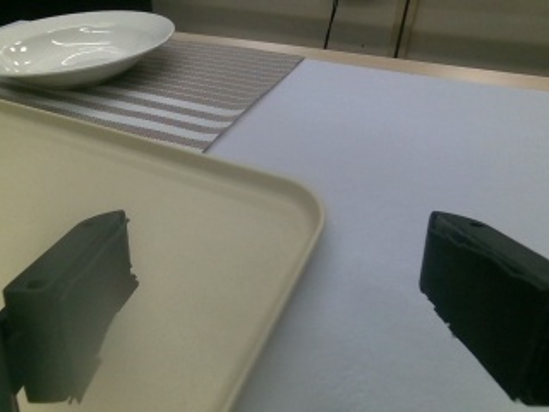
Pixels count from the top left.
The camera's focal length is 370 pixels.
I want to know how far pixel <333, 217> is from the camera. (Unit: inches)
8.6 in
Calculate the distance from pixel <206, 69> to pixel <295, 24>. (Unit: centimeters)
87.5 cm
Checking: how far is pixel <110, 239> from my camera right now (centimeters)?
7.9 cm
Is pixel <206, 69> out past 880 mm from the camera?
no
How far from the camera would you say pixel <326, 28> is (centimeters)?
111.7 cm
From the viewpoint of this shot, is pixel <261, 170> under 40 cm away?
yes
